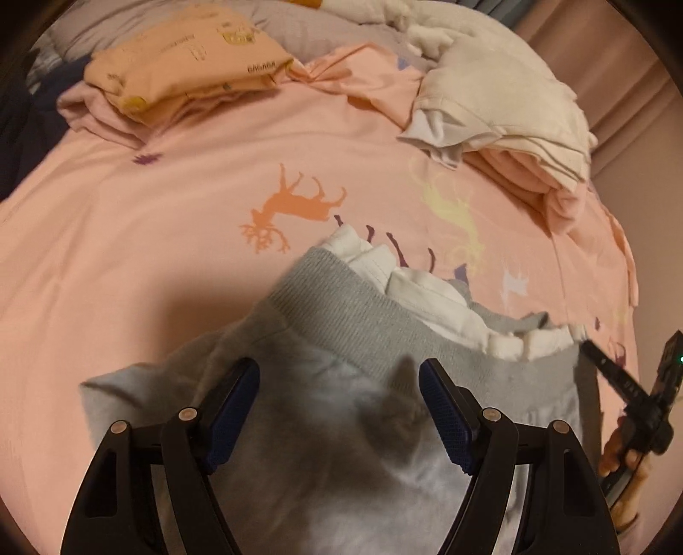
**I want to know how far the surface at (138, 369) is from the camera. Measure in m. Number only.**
0.096

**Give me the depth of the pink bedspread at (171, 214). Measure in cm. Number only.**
13.6

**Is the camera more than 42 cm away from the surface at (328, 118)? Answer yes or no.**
no

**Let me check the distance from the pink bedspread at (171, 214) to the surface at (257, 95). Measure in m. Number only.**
0.176

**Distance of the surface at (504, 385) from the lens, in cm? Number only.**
14.7

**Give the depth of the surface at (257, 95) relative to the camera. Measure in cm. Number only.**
21.0

